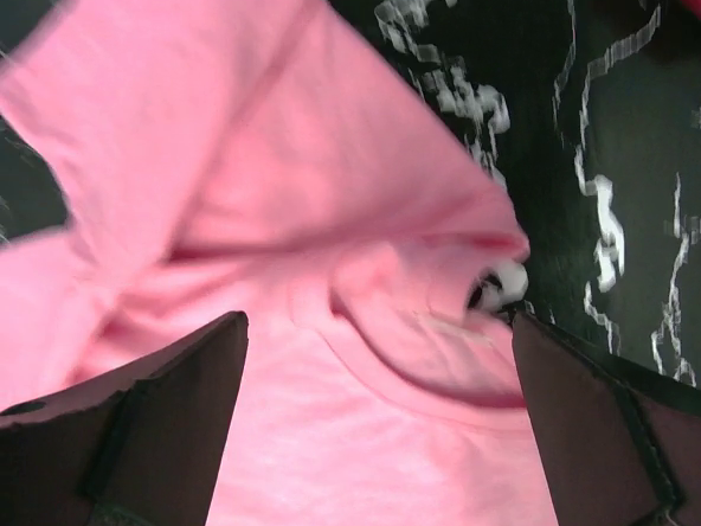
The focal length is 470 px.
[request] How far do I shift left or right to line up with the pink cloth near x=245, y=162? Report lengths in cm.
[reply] left: 6.4
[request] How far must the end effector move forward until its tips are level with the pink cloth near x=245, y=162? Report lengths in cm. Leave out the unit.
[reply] 9.7
